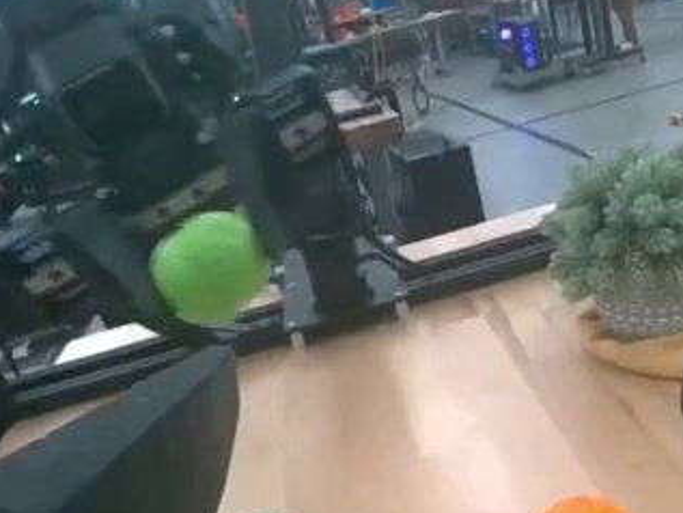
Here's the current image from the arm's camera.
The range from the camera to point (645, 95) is 458 cm.
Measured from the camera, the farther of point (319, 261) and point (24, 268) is point (319, 261).
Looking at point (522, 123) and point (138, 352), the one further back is point (522, 123).
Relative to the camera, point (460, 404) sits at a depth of 52 cm.
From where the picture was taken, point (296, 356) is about 67 cm away.
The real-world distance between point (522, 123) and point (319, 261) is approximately 440 cm.
